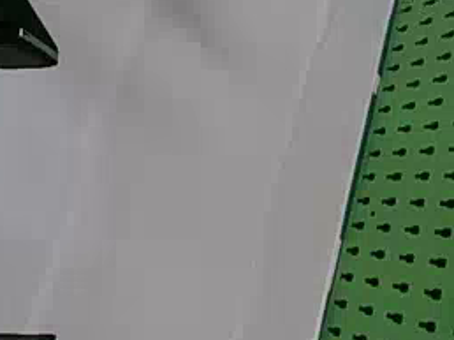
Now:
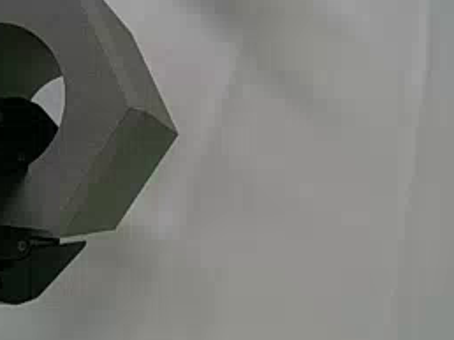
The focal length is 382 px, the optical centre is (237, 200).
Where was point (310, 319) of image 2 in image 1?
[200, 223]
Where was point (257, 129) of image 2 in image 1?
[168, 66]
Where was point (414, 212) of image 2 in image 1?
[295, 146]
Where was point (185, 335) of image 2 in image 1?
[100, 227]
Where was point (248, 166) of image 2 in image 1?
[158, 98]
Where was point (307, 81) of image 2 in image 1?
[216, 26]
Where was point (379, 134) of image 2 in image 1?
[274, 79]
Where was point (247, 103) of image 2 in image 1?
[160, 41]
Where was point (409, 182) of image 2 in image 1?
[294, 121]
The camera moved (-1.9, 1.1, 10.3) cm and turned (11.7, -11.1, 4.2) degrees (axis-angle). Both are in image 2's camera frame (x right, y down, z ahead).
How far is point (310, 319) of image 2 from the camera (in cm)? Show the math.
Match in image 1: (200, 223)
Lens distortion: small
Corrected for the turn = (200, 223) rotated by (-11.7, 11.1, -4.2) degrees = (279, 304)
Disparity in x = 279 − 310 = -31 px
Pixels from centre = 279 − 237 = 42 px
Depth = (focal length × move right − pixels from centre × move ahead) / disparity = (382 × (-1.9) − 42 × 10.3) / (-31) = (-725.8 − 432.6) / (-31) = -1158.4 / (-31) = 37.4 cm
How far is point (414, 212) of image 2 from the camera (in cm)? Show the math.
Match in image 1: (295, 146)
Lens distortion: small
Corrected for the turn = (295, 146) rotated by (-11.7, 11.1, -4.2) degrees = (372, 217)
Disparity in x = 372 − 414 = -42 px
Pixels from centre = 372 − 237 = 135 px
Depth = (focal length × move right − pixels from centre × move ahead) / disparity = (382 × (-1.9) − 135 × 10.3) / (-42) = (-725.8 − 1390.5) / (-42) = -2116.3 / (-42) = 50.4 cm
